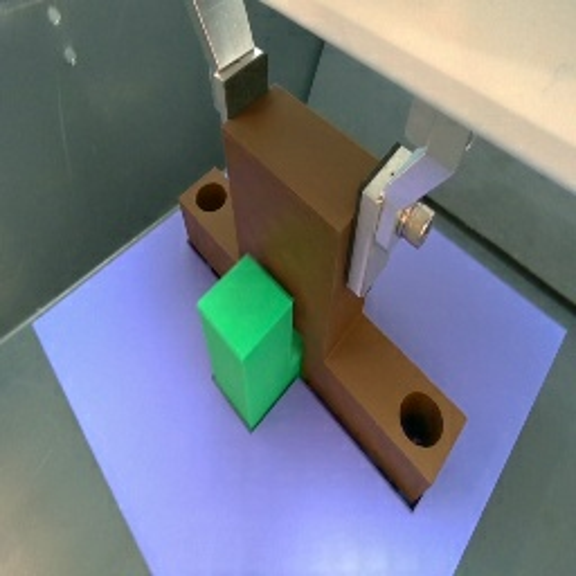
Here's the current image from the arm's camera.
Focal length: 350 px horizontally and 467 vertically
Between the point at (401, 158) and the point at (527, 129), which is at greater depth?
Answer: The point at (401, 158).
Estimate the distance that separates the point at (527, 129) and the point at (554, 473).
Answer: Around 23.7 cm, point to point.
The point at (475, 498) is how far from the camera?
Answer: It's about 16.5 cm away.
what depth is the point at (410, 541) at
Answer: Close to 15.7 cm.
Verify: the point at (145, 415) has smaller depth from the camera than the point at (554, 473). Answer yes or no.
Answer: yes
